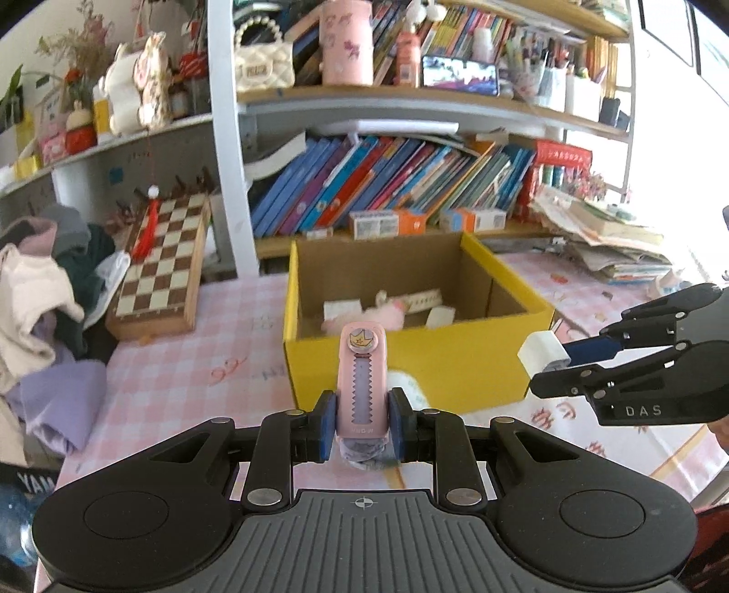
Question: the depth at the crown sticker at (362, 339)? Reply in plain English.
Answer: Looking through the camera, the crown sticker at (362, 339) is about 161 millimeters away.

Question: Let me know the depth of the chessboard at (159, 269). Reply in plain English.
Answer: In this image, the depth of the chessboard at (159, 269) is roughly 462 millimeters.

Question: The yellow cardboard box at (419, 365) and the chessboard at (159, 269): distance? Reply in plain English.
Answer: Measured point to point, the yellow cardboard box at (419, 365) and the chessboard at (159, 269) are 428 millimeters apart.

Question: Is the spot at pixel (368, 147) at a shallower depth than the yellow cardboard box at (419, 365)? Reply YES or NO.
Answer: NO

Question: From the camera's point of view, which is nearer: the spot at pixel (103, 253) or the spot at pixel (128, 157)? Reply in plain English.
Answer: Looking at the spot at pixel (103, 253) and the spot at pixel (128, 157), the camera sits closer to the spot at pixel (103, 253).

Question: i need the depth for the spot at pixel (192, 267)
Reply in plain English.
Answer: The camera is separated from the spot at pixel (192, 267) by 472 millimeters.

Question: Check whether the distance from the camera to the spot at pixel (225, 73) is below 900 millimeters. Reply YES or NO.
Answer: YES

